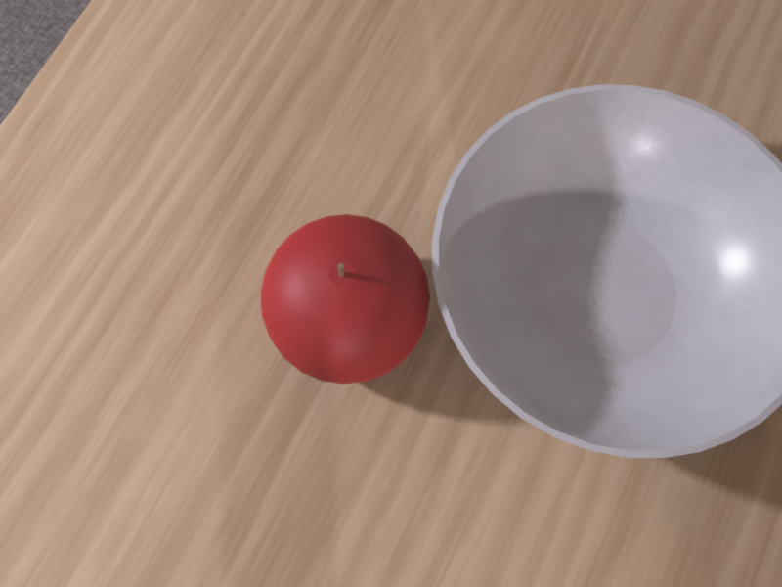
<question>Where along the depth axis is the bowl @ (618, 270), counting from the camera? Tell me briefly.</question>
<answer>Close to 43.1 cm.</answer>
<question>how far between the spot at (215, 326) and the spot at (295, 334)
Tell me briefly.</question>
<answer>About 7.9 cm.</answer>
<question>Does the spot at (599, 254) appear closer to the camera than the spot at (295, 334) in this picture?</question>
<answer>No</answer>
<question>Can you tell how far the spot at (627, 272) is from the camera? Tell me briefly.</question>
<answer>Estimated at 43.1 cm.</answer>
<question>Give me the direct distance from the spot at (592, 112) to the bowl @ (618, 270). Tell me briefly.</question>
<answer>Just about 8.1 cm.</answer>
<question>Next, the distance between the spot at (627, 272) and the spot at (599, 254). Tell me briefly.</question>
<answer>Somewhere around 1.6 cm.</answer>
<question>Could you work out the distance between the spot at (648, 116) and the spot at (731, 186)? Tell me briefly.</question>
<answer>About 5.3 cm, straight-line.</answer>
